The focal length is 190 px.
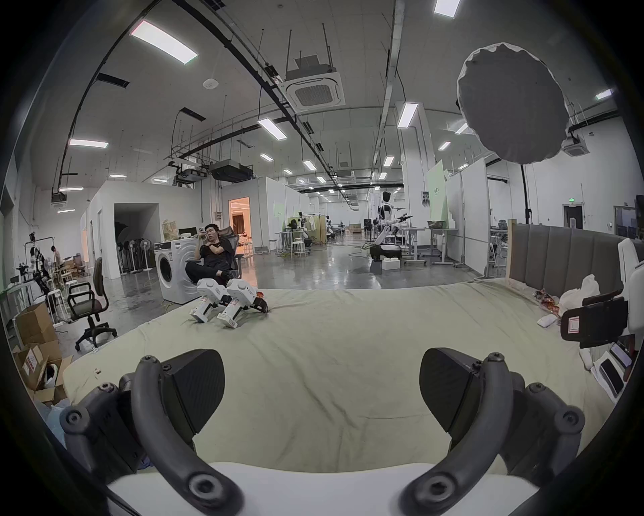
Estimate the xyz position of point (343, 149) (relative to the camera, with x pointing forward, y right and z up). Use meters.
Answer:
(6.819, 0.851, 4.354)

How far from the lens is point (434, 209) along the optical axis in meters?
3.679

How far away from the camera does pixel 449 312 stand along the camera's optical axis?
632 mm

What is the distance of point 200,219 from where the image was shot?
6.565 metres

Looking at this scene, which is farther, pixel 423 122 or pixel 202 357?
pixel 423 122

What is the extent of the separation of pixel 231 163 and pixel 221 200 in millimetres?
1865

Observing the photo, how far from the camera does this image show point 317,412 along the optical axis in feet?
0.968

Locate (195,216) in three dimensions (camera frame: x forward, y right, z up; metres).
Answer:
(6.307, -5.019, 1.656)

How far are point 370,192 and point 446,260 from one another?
4353 mm

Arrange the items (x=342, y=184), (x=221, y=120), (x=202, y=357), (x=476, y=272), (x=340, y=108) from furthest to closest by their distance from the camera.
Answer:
(x=342, y=184) > (x=340, y=108) > (x=221, y=120) > (x=476, y=272) > (x=202, y=357)

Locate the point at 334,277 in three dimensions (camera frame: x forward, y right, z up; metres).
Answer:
(3.277, 0.205, -0.331)

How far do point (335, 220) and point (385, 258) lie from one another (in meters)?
3.877

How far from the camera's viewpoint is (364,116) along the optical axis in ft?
16.892

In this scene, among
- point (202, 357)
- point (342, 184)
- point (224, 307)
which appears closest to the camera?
point (202, 357)

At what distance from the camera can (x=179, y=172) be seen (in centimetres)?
527.9

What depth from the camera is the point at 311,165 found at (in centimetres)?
703.6

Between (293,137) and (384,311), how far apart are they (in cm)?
693.4

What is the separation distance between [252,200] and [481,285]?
7272 millimetres

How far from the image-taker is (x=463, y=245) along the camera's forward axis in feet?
9.663

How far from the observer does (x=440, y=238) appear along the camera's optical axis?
395.8 centimetres

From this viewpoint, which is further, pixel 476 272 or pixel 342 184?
pixel 342 184

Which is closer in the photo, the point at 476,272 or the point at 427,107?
the point at 476,272

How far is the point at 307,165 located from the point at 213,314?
7424mm
